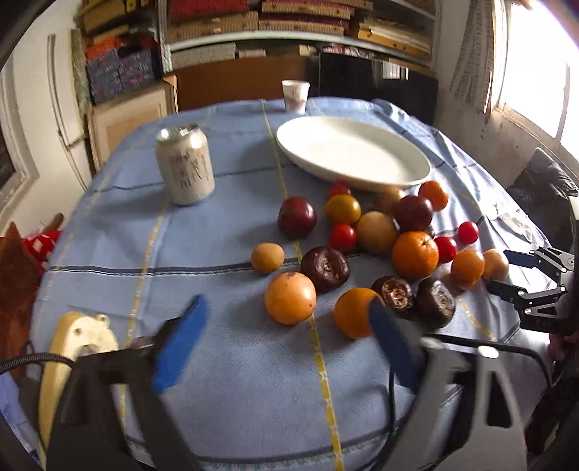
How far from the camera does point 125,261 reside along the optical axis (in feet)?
0.64

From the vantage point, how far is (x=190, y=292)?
0.18 m

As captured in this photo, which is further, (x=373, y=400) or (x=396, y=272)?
(x=396, y=272)

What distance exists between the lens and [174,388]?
0.12 metres

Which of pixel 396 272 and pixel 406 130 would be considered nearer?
pixel 396 272

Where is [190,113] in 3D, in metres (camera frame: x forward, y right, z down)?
(0.552, -0.291, -0.379)

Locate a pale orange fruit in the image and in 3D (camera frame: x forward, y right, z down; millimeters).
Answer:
(290,298), at (150, 3, 41)

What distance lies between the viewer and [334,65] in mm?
1001

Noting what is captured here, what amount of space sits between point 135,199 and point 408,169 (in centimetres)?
43.4

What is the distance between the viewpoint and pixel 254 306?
0.17 m

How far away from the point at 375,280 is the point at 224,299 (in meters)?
0.14

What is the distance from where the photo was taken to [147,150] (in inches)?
14.91

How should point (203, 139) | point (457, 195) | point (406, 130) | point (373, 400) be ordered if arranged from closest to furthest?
point (373, 400)
point (203, 139)
point (457, 195)
point (406, 130)

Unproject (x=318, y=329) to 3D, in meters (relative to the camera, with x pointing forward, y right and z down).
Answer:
(0.159, 0.025, 0.069)

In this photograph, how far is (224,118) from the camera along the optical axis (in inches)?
19.53

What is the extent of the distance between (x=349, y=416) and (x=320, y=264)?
12.1 centimetres

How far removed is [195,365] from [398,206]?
0.746 ft

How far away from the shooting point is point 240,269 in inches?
7.78
